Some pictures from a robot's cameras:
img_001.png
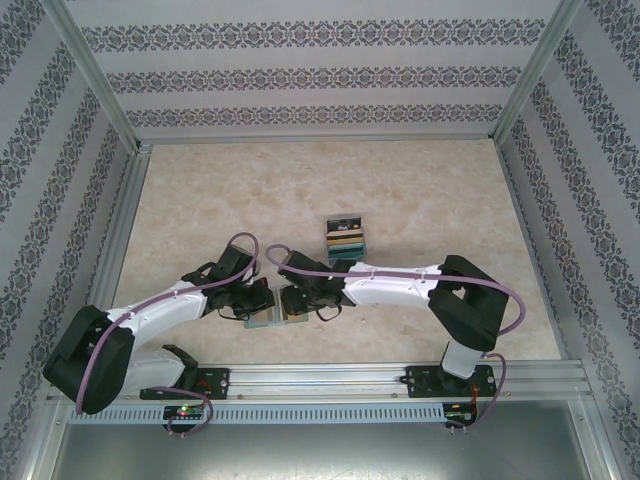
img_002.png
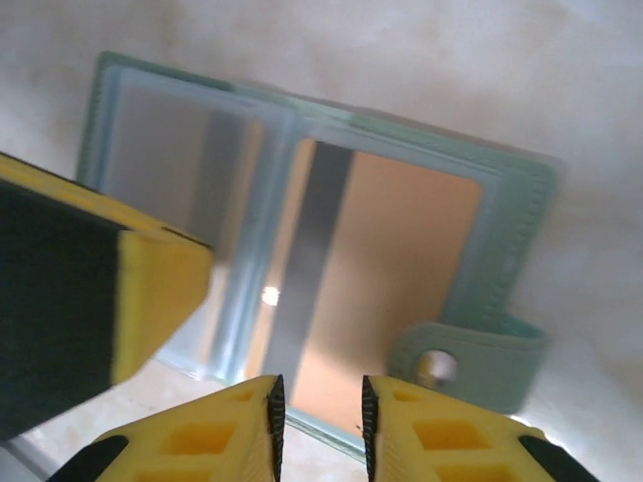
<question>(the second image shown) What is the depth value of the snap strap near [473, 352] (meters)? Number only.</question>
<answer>0.111</answer>
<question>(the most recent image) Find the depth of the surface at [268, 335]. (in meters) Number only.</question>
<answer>0.137</answer>
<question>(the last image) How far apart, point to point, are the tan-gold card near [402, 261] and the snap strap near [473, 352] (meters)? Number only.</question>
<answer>0.032</answer>
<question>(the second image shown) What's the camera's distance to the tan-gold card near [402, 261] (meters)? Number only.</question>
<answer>0.119</answer>
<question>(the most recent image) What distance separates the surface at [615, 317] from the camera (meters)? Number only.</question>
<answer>0.103</answer>
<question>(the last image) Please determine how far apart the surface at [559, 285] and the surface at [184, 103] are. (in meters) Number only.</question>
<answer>0.133</answer>
